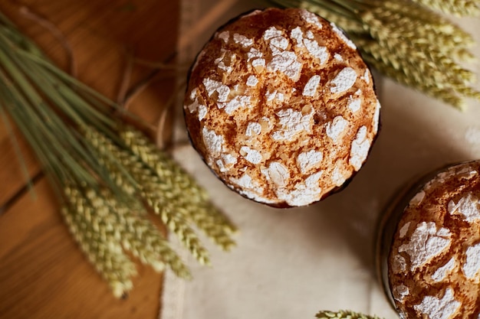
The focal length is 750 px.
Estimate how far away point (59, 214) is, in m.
0.596
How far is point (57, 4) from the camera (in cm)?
60.1
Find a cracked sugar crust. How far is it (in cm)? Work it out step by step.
Pixel: (281, 106)
Endpoints: (235, 21), (328, 192)
Apparent span = √((328 − 235)² + (192 − 21)²) = 195 px
True span ≈ 12.8 cm
Distance = focal length × true span / apparent span = 750 × 12.8 / 195 = 49.2 cm
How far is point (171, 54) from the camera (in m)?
0.600
